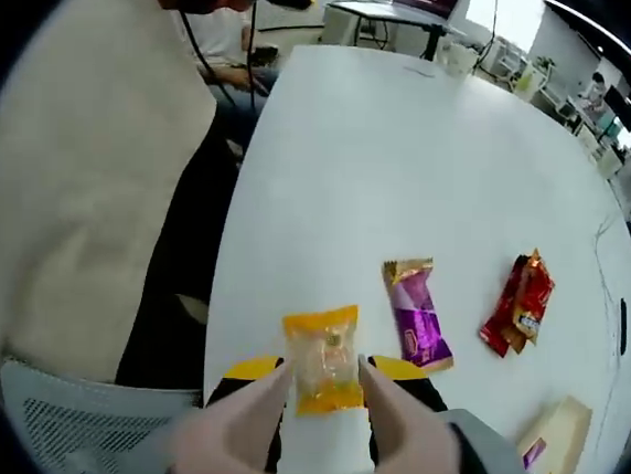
distance camera the point at [496, 133]
A) 27.6 centimeters B) 15.6 centimeters C) 8.8 centimeters
Answer: A
Depth to the point at [470, 98], please.
A) 151.7 centimeters B) 70.5 centimeters C) 15.2 centimeters D) 32.8 centimeters
Answer: D
Farther one, the point at [305, 160] or the point at [387, 270]?
A) the point at [305, 160] B) the point at [387, 270]
Answer: A
Could you estimate how far the point at [428, 315] is from the camera?
A) 21.1 centimeters B) 13.8 centimeters C) 49.3 centimeters D) 32.3 centimeters
Answer: B
Between the point at [464, 278] and the point at [496, 133], how far is it?
A) 42.2 centimeters B) 29.8 centimeters C) 21.0 centimeters
Answer: B
Depth of the point at [520, 274] from the viewer?
A) 28.6 centimeters B) 15.0 centimeters
Answer: B
how far away is the point at [464, 278] from the camera in this shot
A) 35.1 centimeters B) 8.0 centimeters C) 3.8 centimeters D) 16.8 centimeters
Answer: D
